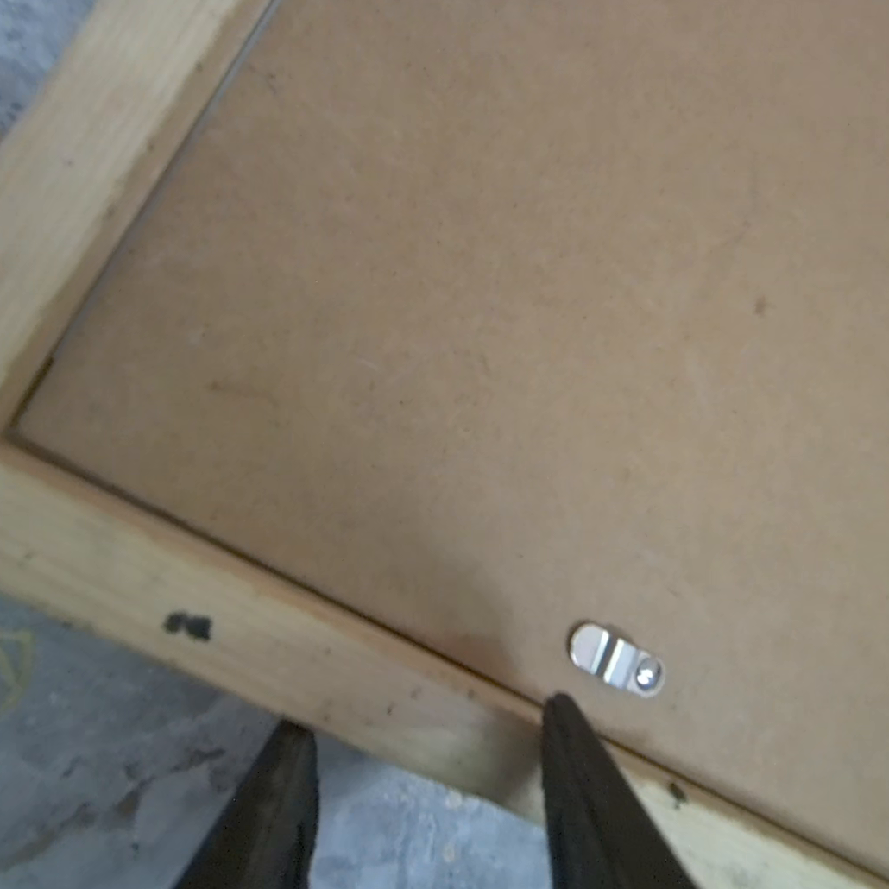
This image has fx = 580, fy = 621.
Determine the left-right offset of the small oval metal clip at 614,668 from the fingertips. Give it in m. 0.038 metres right
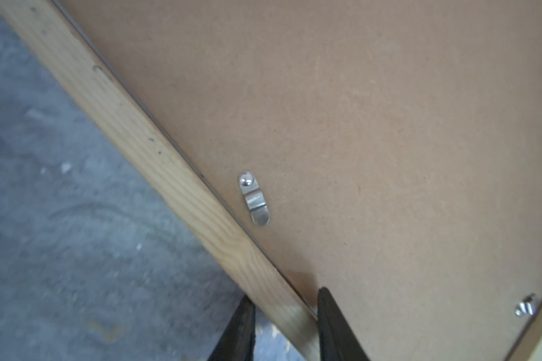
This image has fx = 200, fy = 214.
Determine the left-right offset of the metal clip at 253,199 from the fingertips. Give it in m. 0.013 metres left
